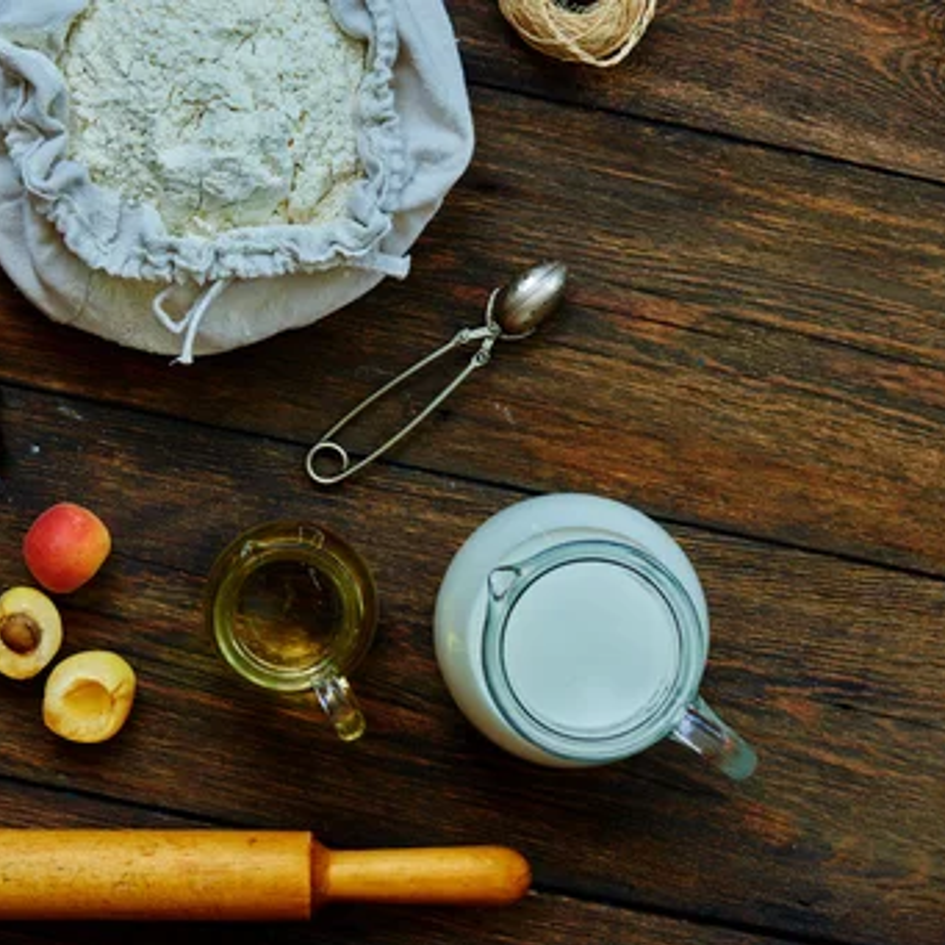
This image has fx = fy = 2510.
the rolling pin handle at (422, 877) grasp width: 23 mm
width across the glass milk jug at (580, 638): 154 mm
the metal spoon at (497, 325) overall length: 152 mm
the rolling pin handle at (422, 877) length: 96 mm
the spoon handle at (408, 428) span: 110 mm
